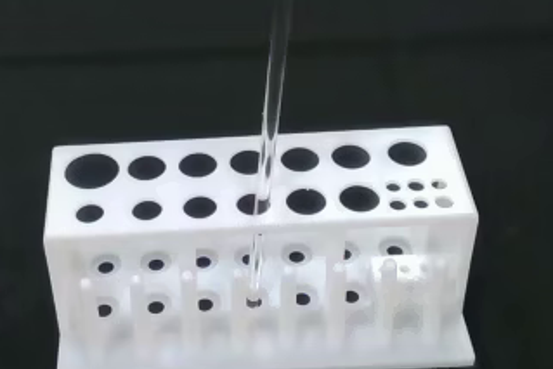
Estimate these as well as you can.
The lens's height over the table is 20 inches.
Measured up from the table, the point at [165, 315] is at 1 inch.
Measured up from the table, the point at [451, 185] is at 4 inches.
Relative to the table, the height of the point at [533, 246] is 0 inches.
